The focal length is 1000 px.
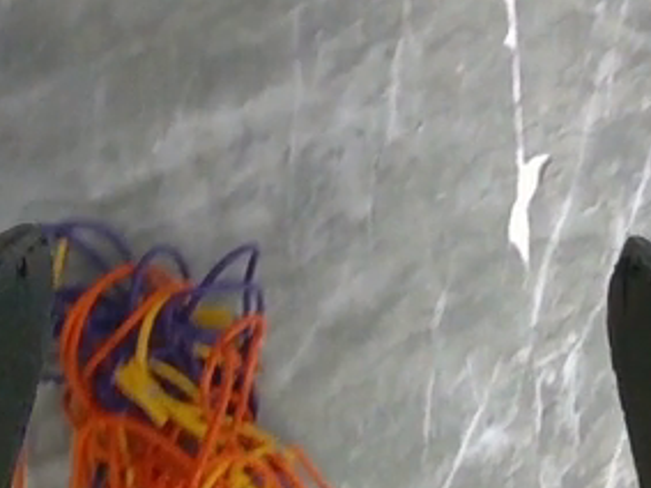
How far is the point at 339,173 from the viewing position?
0.258 metres

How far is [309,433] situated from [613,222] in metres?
0.116

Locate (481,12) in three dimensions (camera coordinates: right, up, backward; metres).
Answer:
(0.043, 0.063, -0.265)

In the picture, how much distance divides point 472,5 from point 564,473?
0.521ft

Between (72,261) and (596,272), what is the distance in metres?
0.166

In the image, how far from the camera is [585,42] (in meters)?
0.285

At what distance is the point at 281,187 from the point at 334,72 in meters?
0.032

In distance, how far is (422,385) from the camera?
0.955ft

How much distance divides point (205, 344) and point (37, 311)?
8.0 centimetres

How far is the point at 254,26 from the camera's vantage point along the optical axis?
23.5 centimetres

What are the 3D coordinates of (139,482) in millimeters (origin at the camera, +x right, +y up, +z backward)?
(-39, -50, -220)

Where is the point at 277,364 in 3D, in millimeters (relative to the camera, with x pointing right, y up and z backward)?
(-12, -31, -265)

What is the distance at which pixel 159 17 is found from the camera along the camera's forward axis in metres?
0.224

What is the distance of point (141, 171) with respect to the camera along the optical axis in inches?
9.16

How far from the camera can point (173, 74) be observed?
9.03 inches

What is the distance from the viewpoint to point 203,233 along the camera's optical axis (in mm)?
244

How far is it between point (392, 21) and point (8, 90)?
97mm

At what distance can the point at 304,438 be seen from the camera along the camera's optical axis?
0.276 metres
